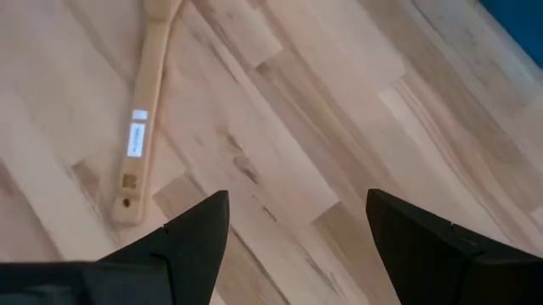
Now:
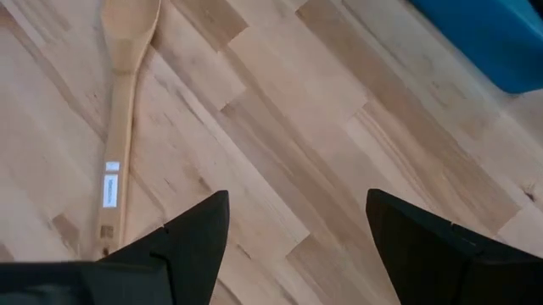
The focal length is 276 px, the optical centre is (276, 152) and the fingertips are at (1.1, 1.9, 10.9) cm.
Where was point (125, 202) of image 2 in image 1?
[151, 153]
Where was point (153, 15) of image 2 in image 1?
out of view
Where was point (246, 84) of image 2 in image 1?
[283, 43]
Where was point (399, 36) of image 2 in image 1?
[442, 9]
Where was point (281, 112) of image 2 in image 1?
[316, 74]
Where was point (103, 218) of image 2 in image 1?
[126, 166]
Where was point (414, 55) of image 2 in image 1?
[457, 30]
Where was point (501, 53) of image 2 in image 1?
out of view
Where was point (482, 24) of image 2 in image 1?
out of view
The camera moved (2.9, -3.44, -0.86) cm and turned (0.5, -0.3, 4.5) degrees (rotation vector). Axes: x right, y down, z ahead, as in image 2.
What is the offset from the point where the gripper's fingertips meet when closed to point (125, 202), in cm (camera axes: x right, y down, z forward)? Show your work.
In image 1: (151, 153)
Lens distortion: small
Without the rotation = (151, 153) rotated by (-0.5, 0.3, -4.5) degrees = (153, 165)
Disparity in y = 165 − 202 = -37 px
Pixels from centre = 165 − 152 = 13 px
Depth = (focal length × move down − pixels from centre × move ahead) ÷ disparity = (276 × (-3.44) − 13 × (-0.86)) ÷ (-37) = (-949.44 − (-11.18)) ÷ (-37) = -938.26 ÷ (-37) = 25.4 cm
Right of the camera = (x − centre x) × depth ÷ focal length = (125 − 276) × 25.4 ÷ 276 = -13.9 cm
Down from the camera = (y − centre y) × depth ÷ focal length = (202 − 152) × 25.4 ÷ 276 = 4.6 cm
From the fingertips = (right, down, depth) − fingertips = (-13.9, 4.6, 25.4) − (1.1, 1.9, 10.9) = (-15.0, 2.7, 14.5) cm
Is that point where the fingertips would close? no
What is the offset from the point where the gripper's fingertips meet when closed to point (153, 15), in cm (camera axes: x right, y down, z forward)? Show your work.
In image 1: out of view, so can't triangulate
Depth ≈ 27.1 cm
Right of the camera ≈ -12.2 cm
Down from the camera ≈ -13.6 cm
From the fingertips = (right, down, depth) − fingertips = (-12.2, -13.6, 27.1) − (1.1, 1.9, 10.9) = (-13.3, -15.5, 16.2) cm
Is that point where the fingertips would close? no
